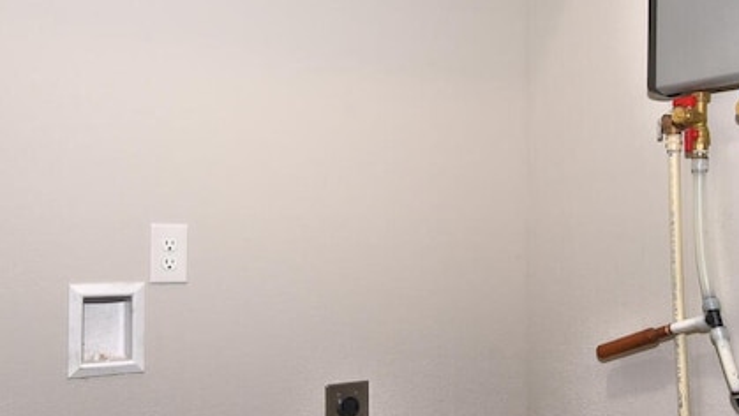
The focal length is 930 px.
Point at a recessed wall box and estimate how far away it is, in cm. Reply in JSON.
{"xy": [104, 328], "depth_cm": 165.9}
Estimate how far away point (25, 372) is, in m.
1.570
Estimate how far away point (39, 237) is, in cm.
158.7
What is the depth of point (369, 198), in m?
1.885
